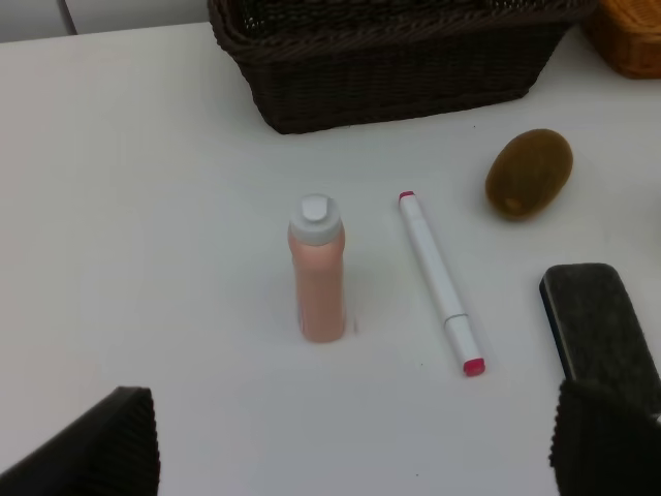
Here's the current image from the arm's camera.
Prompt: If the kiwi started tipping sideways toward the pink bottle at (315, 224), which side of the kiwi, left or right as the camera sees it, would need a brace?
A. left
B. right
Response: A.

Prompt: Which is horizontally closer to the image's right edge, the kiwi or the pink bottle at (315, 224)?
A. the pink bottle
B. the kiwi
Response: B.

